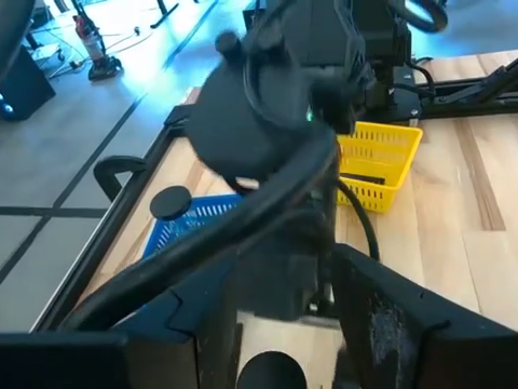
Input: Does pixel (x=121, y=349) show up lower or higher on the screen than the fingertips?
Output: Lower
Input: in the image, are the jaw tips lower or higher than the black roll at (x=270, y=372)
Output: Higher
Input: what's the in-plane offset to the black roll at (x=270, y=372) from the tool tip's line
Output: Left by 0.1 centimetres, then down by 13.1 centimetres
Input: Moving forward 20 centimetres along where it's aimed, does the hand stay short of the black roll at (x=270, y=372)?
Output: No
